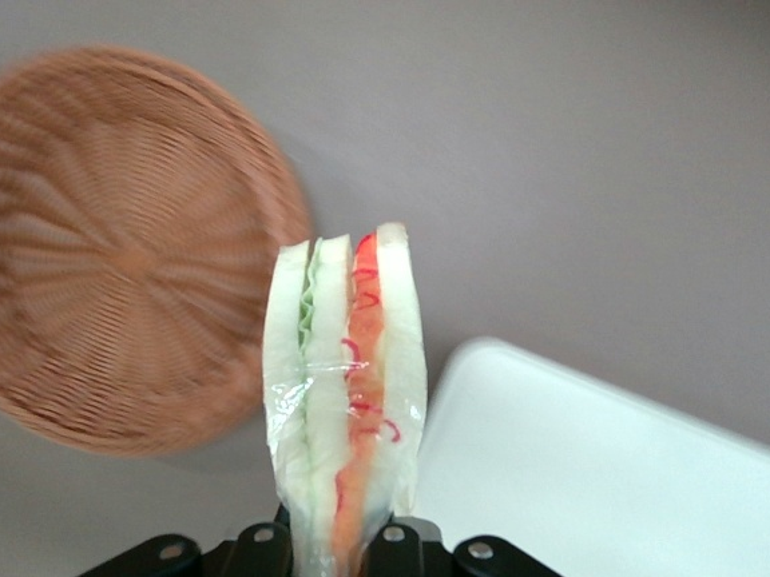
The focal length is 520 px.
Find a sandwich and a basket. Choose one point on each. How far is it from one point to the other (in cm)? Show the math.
Sandwich: pixel (346, 400), depth: about 13.3 cm
Basket: pixel (98, 254), depth: about 41.3 cm
Gap in the image plane: about 23.2 cm
Depth gap = 41.3 - 13.3 = 28.0 cm
Distance = sqrt(gap in the image plane^2 + depth gap^2) = sqrt(23.2^2 + 28.0^2) = 36.4 cm
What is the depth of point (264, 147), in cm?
35.5
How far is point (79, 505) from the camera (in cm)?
46.2
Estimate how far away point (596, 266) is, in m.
0.425
